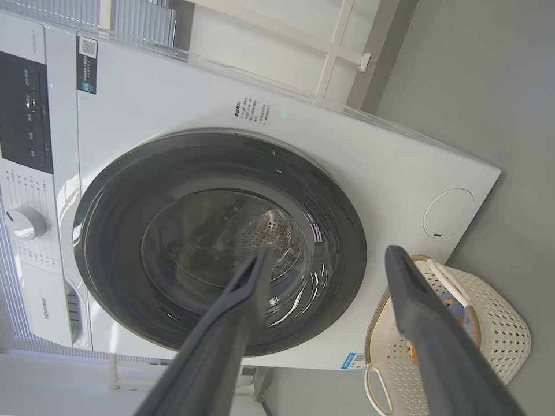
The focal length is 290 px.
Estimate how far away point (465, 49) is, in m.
0.75
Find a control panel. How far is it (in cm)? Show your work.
Location: (19, 109)
Endpoints: (17, 56), (24, 165)
Span in the image = √((24 − 17)² + (165 − 56)²) = 109 px
Actual span ≈ 14.7 cm
Distance = focal length × actual span ÷ span in the image = 290 × 14.7 ÷ 109 = 39.1 cm
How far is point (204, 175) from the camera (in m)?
0.40
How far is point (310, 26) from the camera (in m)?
1.11
